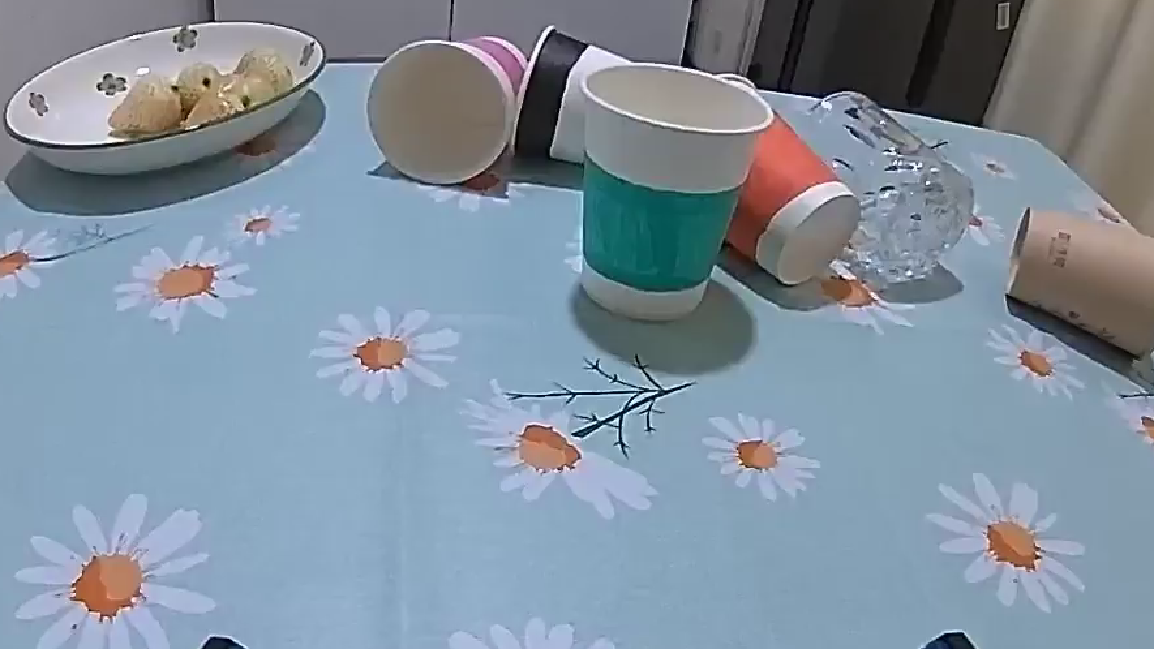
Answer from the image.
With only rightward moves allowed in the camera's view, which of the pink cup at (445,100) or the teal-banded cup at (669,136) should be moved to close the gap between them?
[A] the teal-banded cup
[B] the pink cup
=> B
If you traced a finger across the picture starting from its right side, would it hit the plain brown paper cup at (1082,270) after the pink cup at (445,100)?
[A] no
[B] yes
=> A
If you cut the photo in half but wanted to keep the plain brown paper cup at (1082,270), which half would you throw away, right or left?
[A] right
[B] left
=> B
